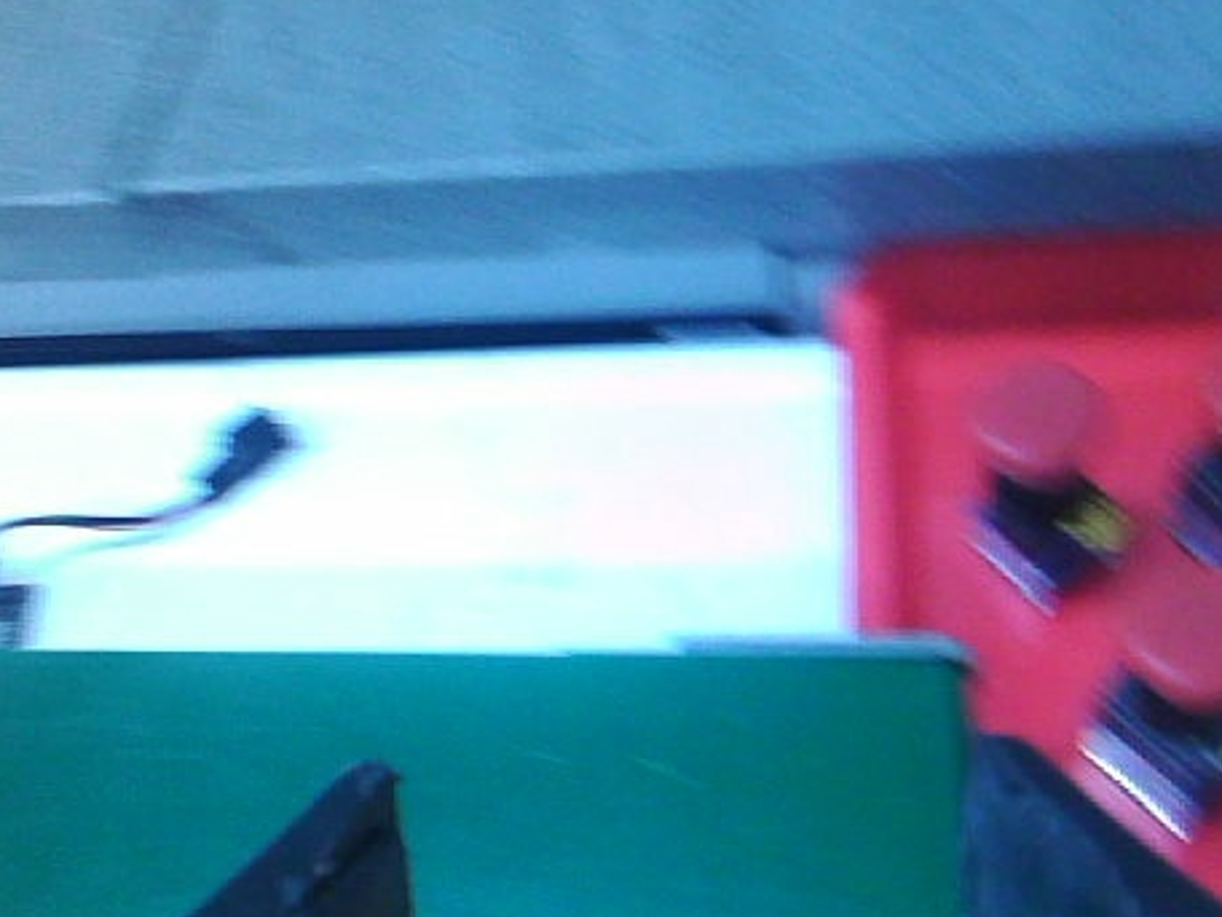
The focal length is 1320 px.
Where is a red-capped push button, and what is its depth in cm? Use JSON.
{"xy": [1038, 414], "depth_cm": 37.0}
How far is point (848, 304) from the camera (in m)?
0.473
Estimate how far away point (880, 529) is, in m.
0.410
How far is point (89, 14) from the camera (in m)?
0.540
